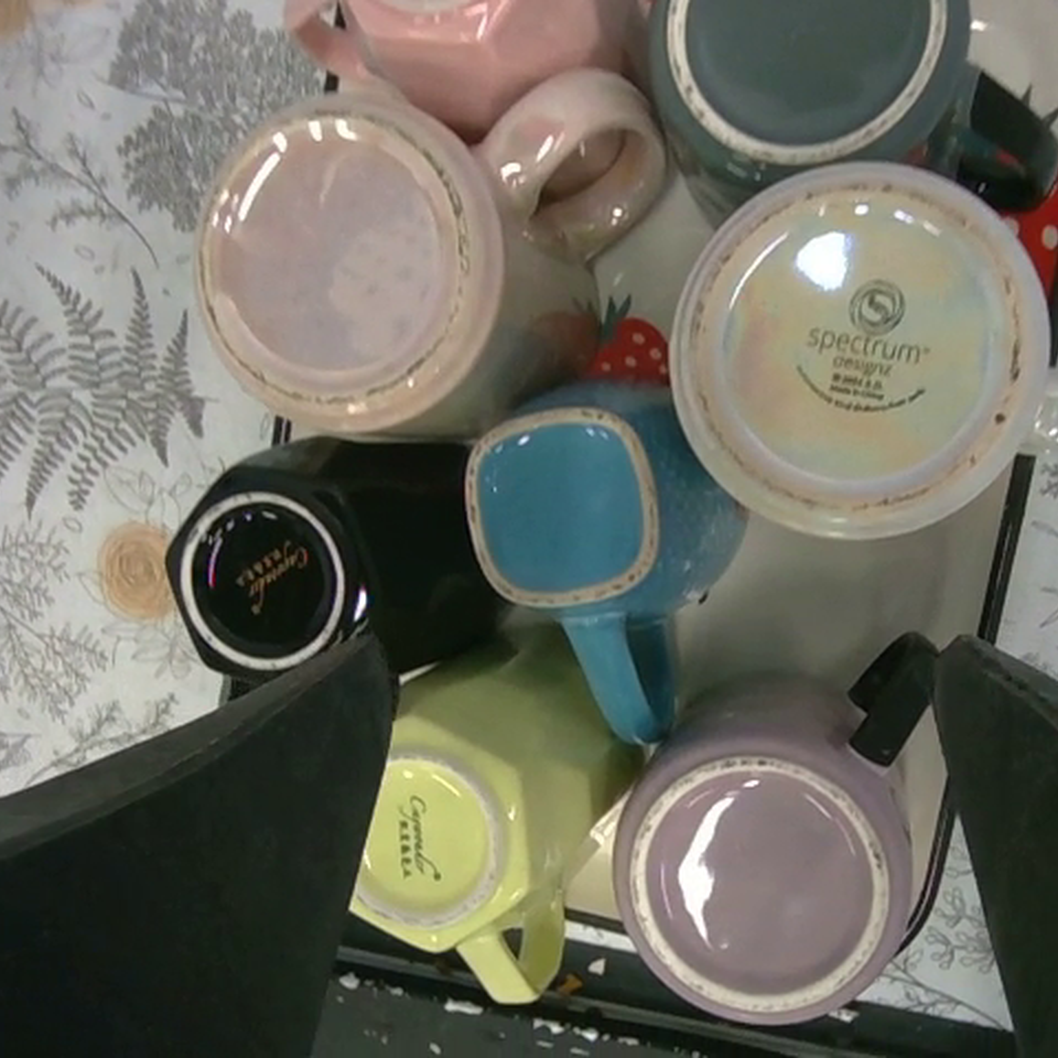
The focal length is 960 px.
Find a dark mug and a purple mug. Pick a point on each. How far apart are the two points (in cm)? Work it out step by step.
Dark mug: pixel (803, 87), depth ≈ 24.2 cm
Purple mug: pixel (763, 871), depth ≈ 26.0 cm
Difference in the image plane ≈ 20.7 cm
Depth difference = 26.0 − 24.2 = 1.8 cm
Straight-line distance = √(difference in the image plane² + depth difference²) = √(20.7² + 1.8²) = 20.8 cm
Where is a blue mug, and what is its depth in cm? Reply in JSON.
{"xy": [607, 523], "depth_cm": 24.2}
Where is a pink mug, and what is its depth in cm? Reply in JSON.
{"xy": [466, 54], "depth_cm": 23.8}
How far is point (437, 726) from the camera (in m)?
0.25
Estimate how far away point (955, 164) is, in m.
0.28
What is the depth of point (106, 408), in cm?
38.0
